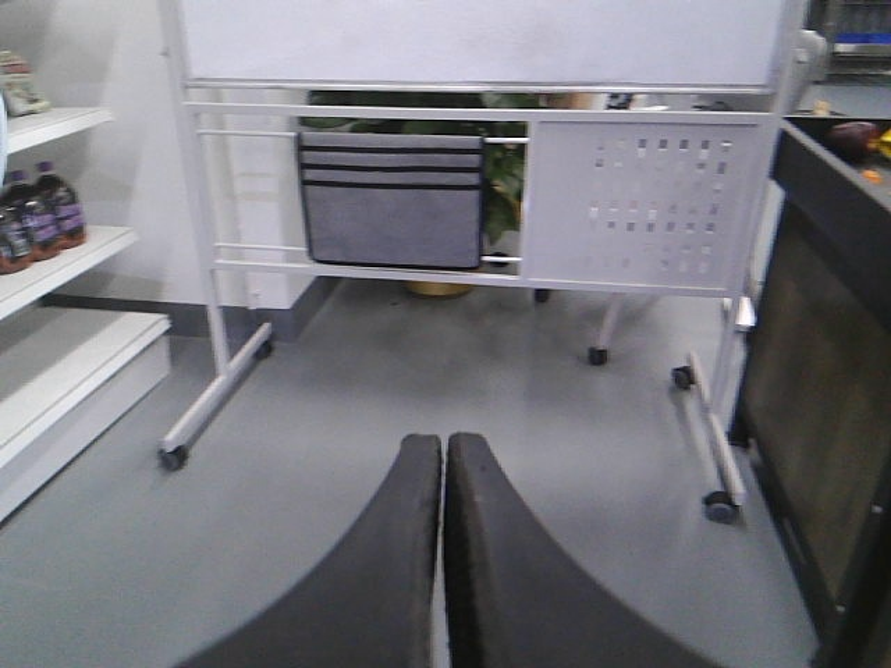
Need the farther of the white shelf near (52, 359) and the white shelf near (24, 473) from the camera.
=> the white shelf near (52, 359)
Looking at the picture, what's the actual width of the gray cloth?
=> 392 millimeters
